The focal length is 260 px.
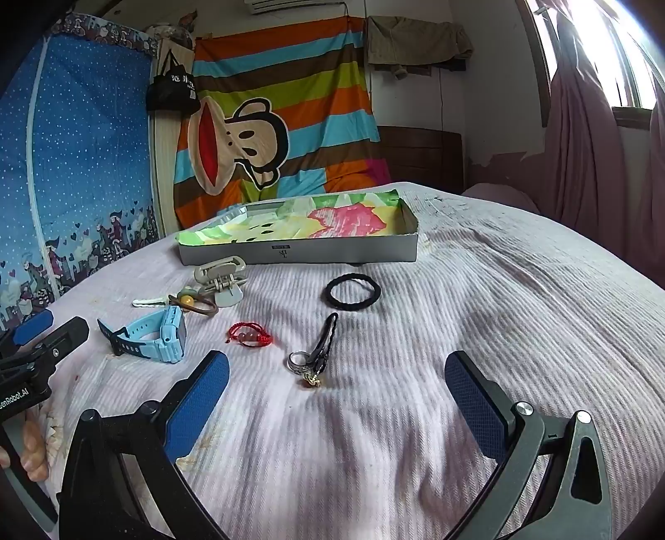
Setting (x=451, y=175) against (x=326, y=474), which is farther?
(x=451, y=175)

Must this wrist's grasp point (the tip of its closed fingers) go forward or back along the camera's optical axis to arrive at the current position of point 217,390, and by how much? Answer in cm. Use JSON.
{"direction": "back", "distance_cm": 3.5}

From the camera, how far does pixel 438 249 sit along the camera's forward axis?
12.26 inches

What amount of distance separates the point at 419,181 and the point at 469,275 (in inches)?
61.68

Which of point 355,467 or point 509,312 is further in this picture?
point 509,312

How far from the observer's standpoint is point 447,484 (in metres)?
0.089

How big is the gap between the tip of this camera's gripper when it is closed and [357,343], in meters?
0.066

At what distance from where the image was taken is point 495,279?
22.0cm

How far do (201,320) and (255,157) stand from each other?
143.3 centimetres

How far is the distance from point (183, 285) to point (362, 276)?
0.217 m

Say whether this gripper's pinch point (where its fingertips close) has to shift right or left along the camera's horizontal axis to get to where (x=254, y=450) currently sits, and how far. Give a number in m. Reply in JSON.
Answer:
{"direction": "left", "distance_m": 0.045}

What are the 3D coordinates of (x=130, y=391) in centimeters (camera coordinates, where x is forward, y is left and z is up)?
(13.0, 15.0, -8.3)

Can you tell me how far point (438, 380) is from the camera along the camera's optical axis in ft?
0.507

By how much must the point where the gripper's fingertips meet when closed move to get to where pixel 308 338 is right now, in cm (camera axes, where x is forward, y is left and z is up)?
(8.0, 2.3, -1.3)

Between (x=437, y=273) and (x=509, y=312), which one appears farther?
(x=437, y=273)

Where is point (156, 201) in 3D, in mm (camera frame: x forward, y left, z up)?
(1129, 990, 438)

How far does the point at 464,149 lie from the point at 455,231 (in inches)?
64.47

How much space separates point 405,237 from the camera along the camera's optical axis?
0.899 ft

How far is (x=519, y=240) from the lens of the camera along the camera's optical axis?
26.1cm

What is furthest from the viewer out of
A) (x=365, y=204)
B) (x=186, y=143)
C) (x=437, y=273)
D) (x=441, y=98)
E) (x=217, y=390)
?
(x=441, y=98)

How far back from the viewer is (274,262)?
316 millimetres

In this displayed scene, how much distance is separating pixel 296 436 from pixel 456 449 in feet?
0.298

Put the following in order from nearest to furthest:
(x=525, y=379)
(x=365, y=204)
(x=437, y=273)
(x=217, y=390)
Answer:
(x=217, y=390) < (x=525, y=379) < (x=437, y=273) < (x=365, y=204)

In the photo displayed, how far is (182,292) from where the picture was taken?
0.249 metres

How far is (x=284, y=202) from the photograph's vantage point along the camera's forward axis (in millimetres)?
522

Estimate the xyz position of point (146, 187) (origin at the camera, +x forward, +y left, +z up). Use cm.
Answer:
(94.3, 91.9, 45.5)

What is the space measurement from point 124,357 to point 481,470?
27.7cm
